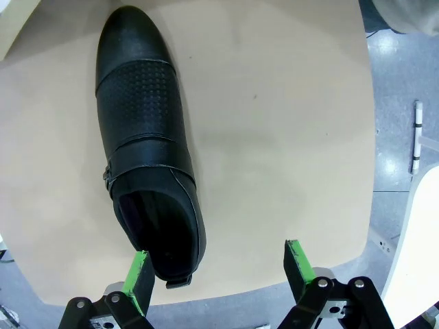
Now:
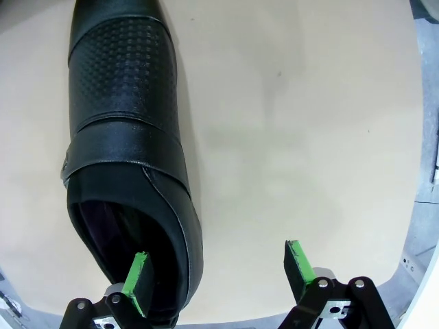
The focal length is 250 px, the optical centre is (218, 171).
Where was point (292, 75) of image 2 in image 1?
[265, 96]
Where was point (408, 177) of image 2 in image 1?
[365, 168]
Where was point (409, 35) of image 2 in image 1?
[363, 55]
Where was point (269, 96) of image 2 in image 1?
[249, 113]
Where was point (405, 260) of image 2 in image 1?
[381, 243]
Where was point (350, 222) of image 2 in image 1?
[318, 205]
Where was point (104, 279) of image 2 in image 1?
[121, 264]
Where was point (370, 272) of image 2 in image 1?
[341, 248]
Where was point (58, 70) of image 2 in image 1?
[83, 94]
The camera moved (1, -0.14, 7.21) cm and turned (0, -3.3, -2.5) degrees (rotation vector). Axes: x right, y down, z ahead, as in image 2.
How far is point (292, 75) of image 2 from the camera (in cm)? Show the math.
In image 1: (265, 96)
Lens distortion: too large to triangulate
Depth by eye ≈ 18.6 cm
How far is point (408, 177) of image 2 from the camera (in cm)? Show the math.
In image 1: (365, 168)
Lens distortion: too large to triangulate
Depth by eye ≈ 21.6 cm
